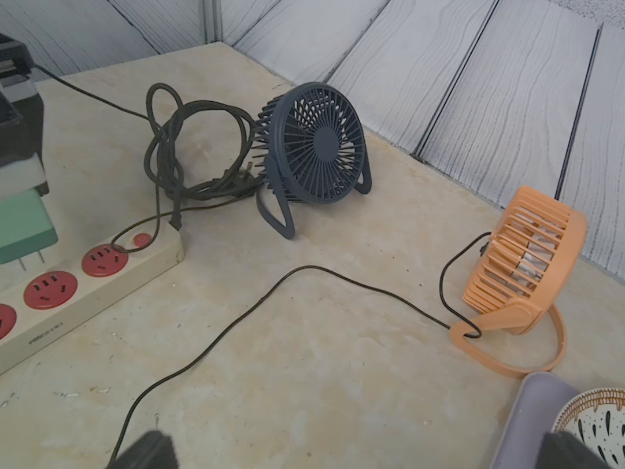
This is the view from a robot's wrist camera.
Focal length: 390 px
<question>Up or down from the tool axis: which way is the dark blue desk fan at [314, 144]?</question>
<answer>Down.</answer>
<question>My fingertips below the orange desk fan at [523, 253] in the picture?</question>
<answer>Yes.</answer>
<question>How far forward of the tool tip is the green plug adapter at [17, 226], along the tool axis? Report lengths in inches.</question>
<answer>About 7.3 inches.</answer>
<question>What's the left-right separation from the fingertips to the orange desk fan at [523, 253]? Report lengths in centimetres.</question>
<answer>Right by 14.0 centimetres.</answer>
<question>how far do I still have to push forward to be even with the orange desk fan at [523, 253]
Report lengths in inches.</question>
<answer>About 8.9 inches.</answer>
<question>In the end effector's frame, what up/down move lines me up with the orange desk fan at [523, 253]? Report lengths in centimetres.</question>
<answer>Down by 9.1 centimetres.</answer>
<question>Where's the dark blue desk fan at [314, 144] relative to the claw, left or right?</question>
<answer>Left.</answer>
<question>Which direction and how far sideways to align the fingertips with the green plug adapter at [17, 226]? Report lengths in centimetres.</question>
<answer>Left by 25.2 centimetres.</answer>
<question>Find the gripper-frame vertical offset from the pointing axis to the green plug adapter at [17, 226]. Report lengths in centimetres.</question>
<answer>Down by 4.6 centimetres.</answer>
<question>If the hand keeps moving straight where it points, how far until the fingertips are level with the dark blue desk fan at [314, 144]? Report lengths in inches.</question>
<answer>About 13.7 inches.</answer>
